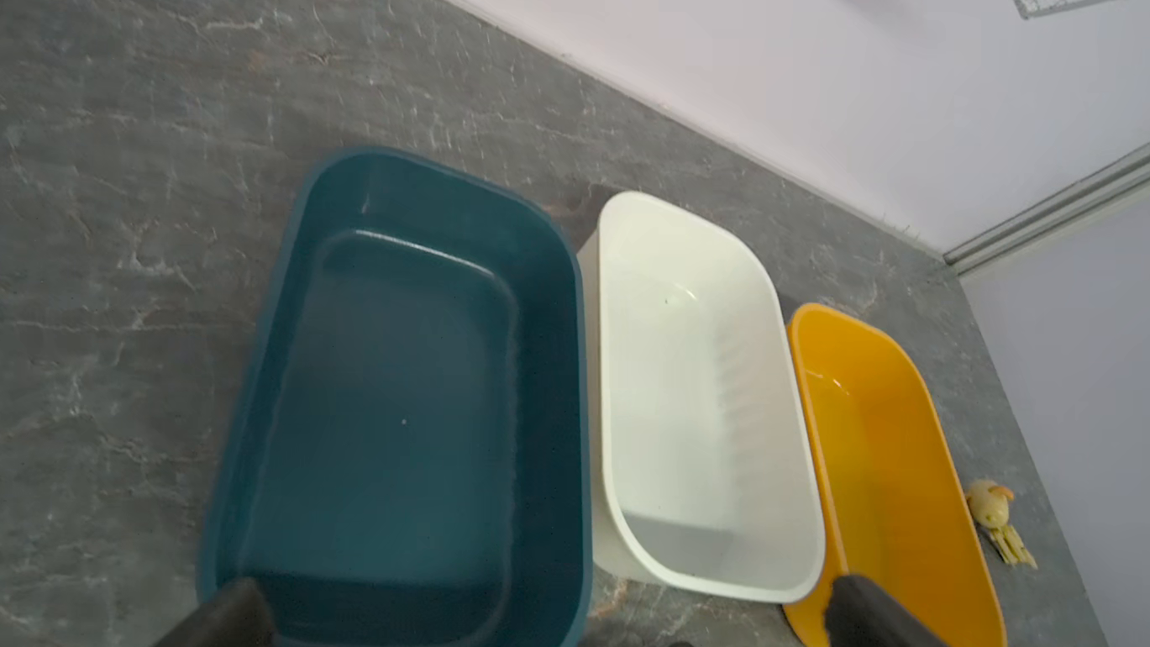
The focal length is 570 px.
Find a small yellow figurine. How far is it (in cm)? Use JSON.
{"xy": [986, 498], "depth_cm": 52.8}
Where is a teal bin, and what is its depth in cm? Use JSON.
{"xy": [403, 484], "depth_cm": 30.4}
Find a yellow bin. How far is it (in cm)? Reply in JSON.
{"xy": [902, 537], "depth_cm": 46.4}
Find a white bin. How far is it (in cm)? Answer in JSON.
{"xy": [706, 502], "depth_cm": 39.7}
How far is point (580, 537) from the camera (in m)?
0.272
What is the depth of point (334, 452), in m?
0.294
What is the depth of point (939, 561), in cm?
43.6
